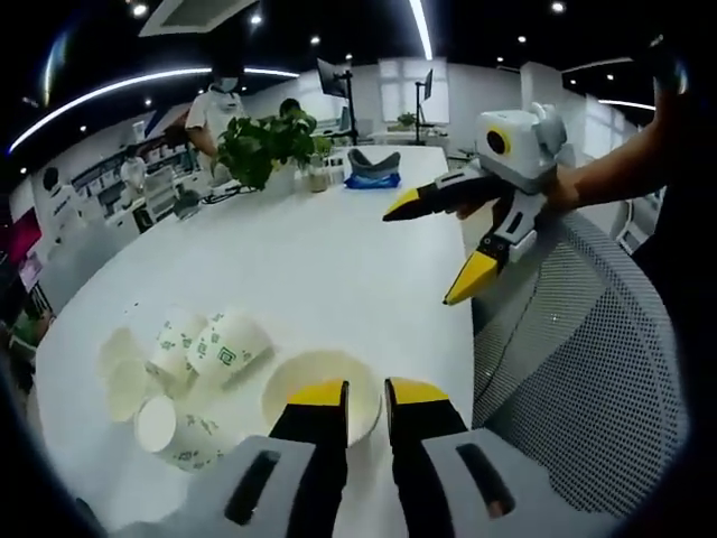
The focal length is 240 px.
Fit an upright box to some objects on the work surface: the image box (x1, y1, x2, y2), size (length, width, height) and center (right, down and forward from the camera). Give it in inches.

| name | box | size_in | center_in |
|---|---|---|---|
| white paper cup | [187, 309, 271, 383] | [3.4, 1.6, 2.6] | [-5.3, 3.6, 8.4] |

